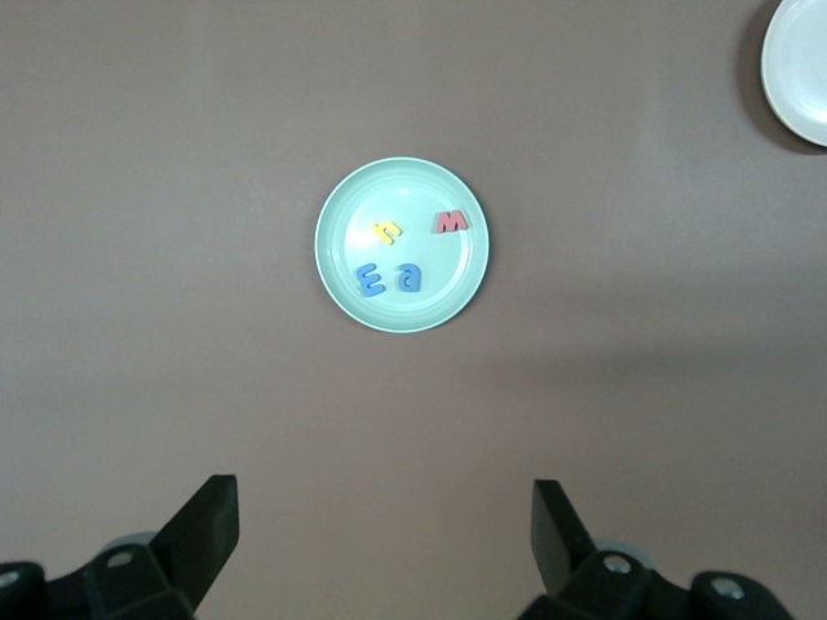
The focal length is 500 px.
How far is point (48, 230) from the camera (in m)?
0.61
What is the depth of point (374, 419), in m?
0.62
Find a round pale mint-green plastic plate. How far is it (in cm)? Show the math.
Pixel: (406, 193)
Edge pixels: (401, 158), (401, 332)
Size in the image = 332 − 158 = 174 px
Actual size ≈ 19.9 cm
Depth = focal length × actual size ÷ size in the image = 500 × 19.9 ÷ 174 = 57.2 cm
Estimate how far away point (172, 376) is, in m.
0.63
